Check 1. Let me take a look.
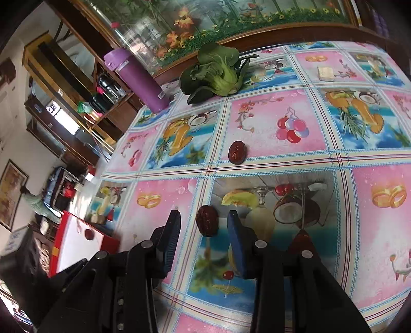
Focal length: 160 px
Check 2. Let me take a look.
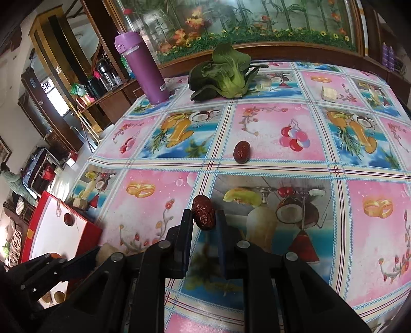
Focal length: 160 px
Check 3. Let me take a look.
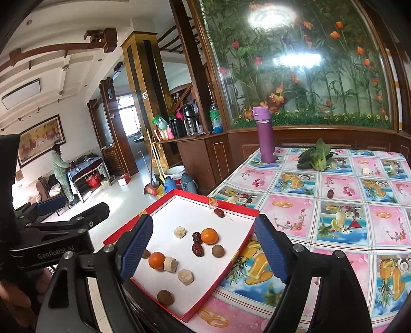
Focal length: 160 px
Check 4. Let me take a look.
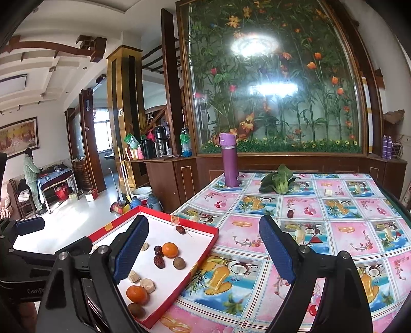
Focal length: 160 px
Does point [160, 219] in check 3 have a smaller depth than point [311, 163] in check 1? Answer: no
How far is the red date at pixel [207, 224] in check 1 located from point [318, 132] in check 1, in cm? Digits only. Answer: 15.3
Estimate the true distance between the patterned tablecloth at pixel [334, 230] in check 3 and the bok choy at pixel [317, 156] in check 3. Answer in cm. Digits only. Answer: 27.2
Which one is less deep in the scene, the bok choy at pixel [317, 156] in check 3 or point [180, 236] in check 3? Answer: point [180, 236] in check 3
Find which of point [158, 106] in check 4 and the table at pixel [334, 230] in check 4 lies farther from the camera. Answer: point [158, 106] in check 4
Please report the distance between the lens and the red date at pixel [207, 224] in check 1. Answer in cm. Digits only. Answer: 13.7
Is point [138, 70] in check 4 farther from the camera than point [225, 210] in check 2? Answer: yes
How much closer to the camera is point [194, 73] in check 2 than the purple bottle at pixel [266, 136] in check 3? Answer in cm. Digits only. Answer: 33.2
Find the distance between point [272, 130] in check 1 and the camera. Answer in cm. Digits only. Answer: 17.1
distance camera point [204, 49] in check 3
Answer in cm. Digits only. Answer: 125.4
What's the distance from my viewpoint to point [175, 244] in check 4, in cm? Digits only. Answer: 29.8
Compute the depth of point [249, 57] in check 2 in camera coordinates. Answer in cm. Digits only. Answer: 22.7
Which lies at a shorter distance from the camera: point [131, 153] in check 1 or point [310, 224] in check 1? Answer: point [310, 224] in check 1
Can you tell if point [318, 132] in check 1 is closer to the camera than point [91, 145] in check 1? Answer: yes
